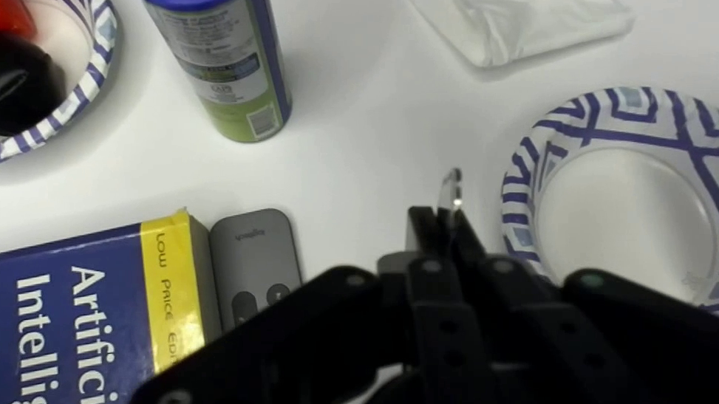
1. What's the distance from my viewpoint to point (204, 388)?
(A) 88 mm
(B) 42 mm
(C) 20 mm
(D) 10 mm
A
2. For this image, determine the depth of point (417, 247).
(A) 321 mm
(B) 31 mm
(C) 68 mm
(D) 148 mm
D
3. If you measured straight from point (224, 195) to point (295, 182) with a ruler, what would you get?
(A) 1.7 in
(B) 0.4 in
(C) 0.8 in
A
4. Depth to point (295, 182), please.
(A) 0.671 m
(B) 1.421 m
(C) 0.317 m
C
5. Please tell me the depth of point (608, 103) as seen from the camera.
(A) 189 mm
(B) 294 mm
B
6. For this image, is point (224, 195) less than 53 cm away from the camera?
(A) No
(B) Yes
B
